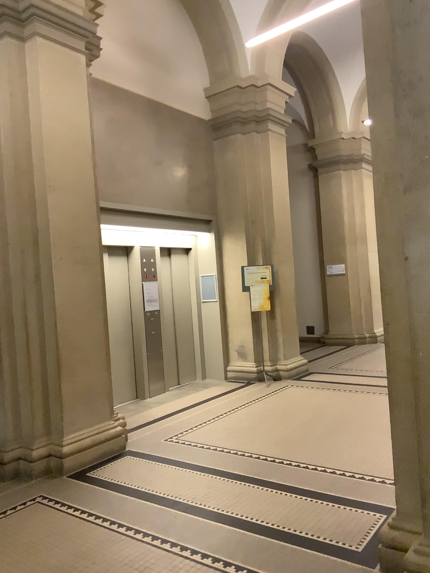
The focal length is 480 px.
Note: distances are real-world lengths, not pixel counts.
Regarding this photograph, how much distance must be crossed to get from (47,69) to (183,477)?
379cm

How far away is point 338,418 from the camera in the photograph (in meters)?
4.99

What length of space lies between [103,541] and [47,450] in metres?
1.45

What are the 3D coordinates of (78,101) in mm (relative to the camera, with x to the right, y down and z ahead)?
(-1343, -1778, 4723)

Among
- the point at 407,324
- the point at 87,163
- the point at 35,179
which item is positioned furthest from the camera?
the point at 87,163

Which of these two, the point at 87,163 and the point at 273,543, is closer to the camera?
the point at 273,543

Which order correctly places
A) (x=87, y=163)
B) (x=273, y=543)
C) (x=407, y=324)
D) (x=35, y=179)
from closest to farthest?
(x=407, y=324)
(x=273, y=543)
(x=35, y=179)
(x=87, y=163)

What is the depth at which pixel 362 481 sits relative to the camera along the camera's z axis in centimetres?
352

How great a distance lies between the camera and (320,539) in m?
2.81

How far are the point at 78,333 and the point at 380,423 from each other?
3.09 meters

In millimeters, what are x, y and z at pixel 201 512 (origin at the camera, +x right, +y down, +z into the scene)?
(-85, 1588, 3258)

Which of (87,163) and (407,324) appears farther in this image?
(87,163)

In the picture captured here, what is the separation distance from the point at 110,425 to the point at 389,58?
3.88 metres

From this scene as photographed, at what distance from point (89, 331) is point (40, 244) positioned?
94cm

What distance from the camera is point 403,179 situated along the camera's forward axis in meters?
2.29

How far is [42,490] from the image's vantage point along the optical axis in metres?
3.82

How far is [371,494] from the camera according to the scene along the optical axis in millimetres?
3309

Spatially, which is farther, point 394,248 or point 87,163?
point 87,163

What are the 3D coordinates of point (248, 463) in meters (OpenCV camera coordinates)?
(0.29, 1.55, 4.04)

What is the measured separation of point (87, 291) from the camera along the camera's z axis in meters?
4.61

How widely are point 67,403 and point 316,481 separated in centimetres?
230

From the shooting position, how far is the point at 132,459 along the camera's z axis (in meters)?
4.36

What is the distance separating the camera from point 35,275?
4316mm
